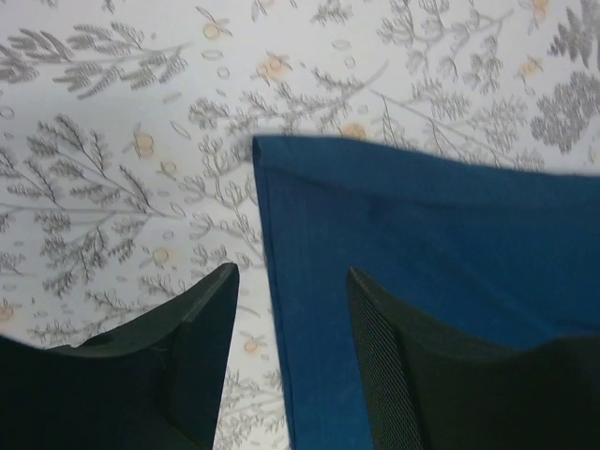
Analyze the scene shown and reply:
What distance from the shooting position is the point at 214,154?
0.729 feet

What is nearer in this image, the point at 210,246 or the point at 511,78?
the point at 210,246

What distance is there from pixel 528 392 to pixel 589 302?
37.9 centimetres

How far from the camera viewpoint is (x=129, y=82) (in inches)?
7.97

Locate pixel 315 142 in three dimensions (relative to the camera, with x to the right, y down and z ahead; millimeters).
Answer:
(15, -55, 235)

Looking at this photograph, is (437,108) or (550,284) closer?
(437,108)

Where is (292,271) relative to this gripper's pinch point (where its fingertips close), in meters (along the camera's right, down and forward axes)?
(0.001, 0.011, 0.102)

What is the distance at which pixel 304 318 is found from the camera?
0.262m

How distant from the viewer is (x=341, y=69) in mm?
229

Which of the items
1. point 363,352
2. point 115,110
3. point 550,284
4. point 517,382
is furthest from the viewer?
point 550,284

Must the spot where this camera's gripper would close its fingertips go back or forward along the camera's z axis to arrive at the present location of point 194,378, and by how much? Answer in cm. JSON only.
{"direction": "back", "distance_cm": 6.1}

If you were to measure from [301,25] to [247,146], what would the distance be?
0.257 feet

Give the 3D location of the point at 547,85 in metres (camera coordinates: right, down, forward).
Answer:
(0.188, -0.105, 0.268)

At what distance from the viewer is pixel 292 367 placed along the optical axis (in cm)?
26.8

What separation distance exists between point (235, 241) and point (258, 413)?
0.135 metres

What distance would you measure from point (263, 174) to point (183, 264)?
77 mm

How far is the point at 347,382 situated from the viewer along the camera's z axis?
0.282m

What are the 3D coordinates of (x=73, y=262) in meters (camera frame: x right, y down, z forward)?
(-0.130, 0.020, 0.217)

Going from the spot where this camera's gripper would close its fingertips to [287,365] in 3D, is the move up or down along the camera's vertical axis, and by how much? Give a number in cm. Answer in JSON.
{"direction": "down", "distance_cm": 8.2}

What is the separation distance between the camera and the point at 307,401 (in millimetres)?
276

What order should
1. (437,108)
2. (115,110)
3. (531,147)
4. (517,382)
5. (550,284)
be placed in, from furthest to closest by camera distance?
(550,284) > (531,147) > (437,108) > (115,110) > (517,382)

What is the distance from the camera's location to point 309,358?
0.270m

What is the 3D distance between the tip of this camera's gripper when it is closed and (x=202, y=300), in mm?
53

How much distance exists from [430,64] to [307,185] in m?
0.115

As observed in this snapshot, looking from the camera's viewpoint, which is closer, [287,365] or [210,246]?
[210,246]

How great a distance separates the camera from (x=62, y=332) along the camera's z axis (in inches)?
8.86

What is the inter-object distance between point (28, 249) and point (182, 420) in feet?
0.610
